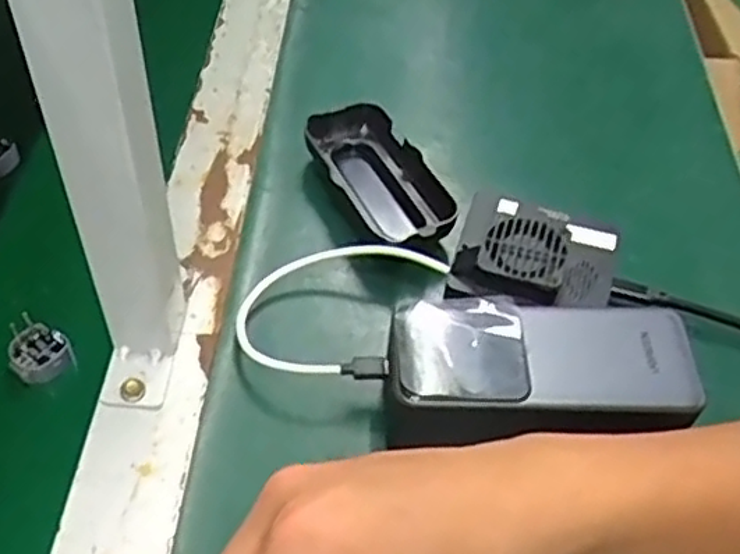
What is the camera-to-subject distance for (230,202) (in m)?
0.463

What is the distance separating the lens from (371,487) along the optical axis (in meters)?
0.259

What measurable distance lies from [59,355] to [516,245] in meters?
0.231

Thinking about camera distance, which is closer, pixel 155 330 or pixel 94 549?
pixel 94 549

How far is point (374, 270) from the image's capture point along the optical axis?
43.4 centimetres

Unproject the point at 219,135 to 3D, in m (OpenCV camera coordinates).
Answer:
(-0.092, -0.087, 0.498)

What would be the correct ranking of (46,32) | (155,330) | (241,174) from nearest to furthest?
(46,32)
(155,330)
(241,174)

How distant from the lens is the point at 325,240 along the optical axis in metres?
0.450

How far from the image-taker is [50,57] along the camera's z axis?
0.263 metres

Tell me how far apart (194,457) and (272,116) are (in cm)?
22.8

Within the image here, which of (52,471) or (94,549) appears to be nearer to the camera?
(94,549)

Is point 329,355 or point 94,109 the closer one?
point 94,109

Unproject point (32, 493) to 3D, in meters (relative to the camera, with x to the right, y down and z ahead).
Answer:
(-0.167, 0.107, 0.397)

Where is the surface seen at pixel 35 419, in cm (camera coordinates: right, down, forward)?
(-16.9, 7.2, 40.4)

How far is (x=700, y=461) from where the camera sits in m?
0.296

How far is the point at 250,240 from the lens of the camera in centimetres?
44.1

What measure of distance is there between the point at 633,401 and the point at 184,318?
0.708 feet

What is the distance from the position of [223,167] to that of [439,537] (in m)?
0.289

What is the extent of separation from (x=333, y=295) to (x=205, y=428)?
0.099 meters

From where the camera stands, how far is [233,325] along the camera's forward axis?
0.404 m

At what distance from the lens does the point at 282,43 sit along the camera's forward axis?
1.829 feet

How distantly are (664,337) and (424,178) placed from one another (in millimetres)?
161

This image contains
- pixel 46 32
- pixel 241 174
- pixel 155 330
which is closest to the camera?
pixel 46 32
